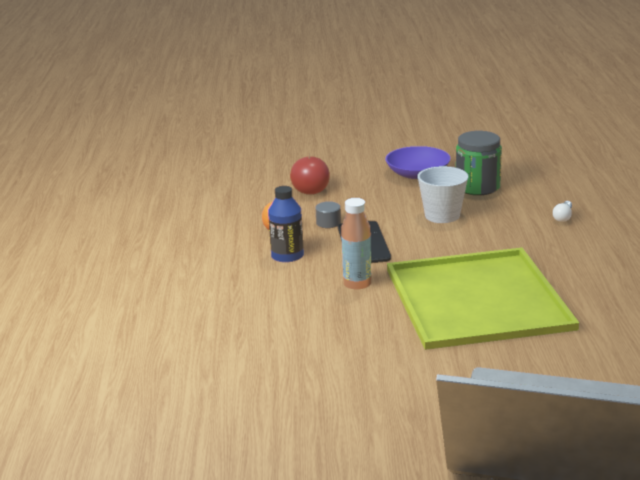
distance camera the jar @ x=480, y=161 -> Approximately 1.97 m
distance camera the bottle @ x=356, y=246 -> Approximately 1.67 m
distance camera the cup @ x=442, y=193 -> Approximately 1.87 m
distance camera point x=594, y=378 -> Approximately 1.45 m
distance camera point x=347, y=390 -> Approximately 1.45 m
distance camera point x=40, y=182 -> Approximately 2.16 m
Which one is less deep in the scene, point x=592, y=478 or point x=404, y=270? -> Point x=592, y=478
